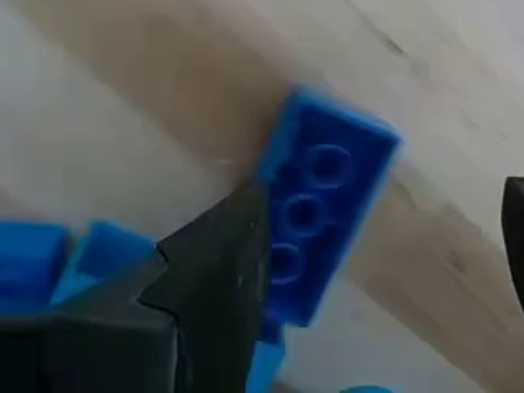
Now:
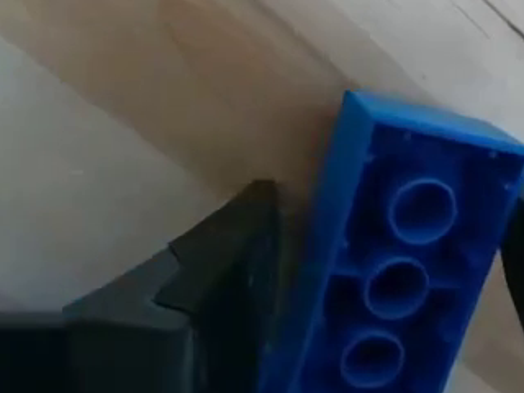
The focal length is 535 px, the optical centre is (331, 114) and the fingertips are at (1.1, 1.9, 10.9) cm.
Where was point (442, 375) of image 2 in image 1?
[326, 280]
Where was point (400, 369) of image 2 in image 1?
[295, 269]
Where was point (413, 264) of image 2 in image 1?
[316, 201]
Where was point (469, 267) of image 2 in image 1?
[353, 213]
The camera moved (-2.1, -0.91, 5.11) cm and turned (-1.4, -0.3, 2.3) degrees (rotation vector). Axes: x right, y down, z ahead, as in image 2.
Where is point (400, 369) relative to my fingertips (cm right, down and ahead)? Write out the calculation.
Match in image 1: (295, 269)
Lens distortion: small
Without the rotation = (295, 269) rotated by (1.4, 0.3, -2.3) degrees = (304, 256)
Disparity in y = 256 - 369 = -113 px
Pixels from centre = 256 - 114 = 142 px
Depth = (focal length · move down - pixels from centre · move ahead) / disparity = (535 · (-0.91) - 142 · 5.11) / (-113) = (-486.85 - 725.62) / (-113) = -1212.47 / (-113) = 10.7 cm
Right of the camera = (x - centre x) · depth / focal length = (400 - 331) · 10.7 / 535 = 1.4 cm
Down from the camera = (y - centre y) · depth / focal length = (369 - 114) · 10.7 / 535 = 5.1 cm
Offset = (right, down, depth) - fingertips = (1.4, 5.1, 10.7) - (1.1, 1.9, 10.9) = (0.3, 3.2, -0.2) cm
Between the fingers? no
